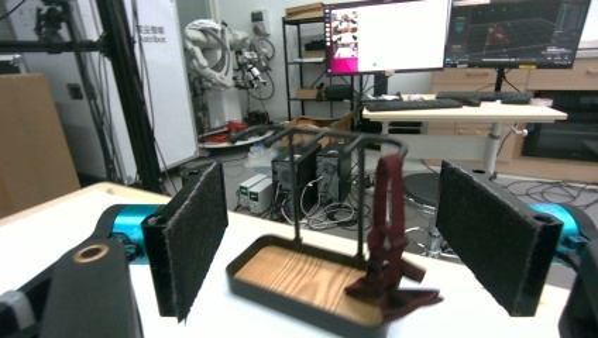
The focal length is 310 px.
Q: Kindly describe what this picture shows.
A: The picture shows a black rack with a wooden base and a dark red fabric item hanging from it on a white table, framed by two black gripper fingers, with computer monitors and laboratory equipment in the background.
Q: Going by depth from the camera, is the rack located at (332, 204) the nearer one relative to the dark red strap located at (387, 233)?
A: nope
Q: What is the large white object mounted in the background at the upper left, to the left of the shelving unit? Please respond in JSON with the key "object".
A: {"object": "robotic arm"}
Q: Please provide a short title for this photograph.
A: Robot Gripper Facing a Tabletop Rack
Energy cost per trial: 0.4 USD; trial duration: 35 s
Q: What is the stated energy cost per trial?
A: The stated energy cost per trial is 0.4 USD.
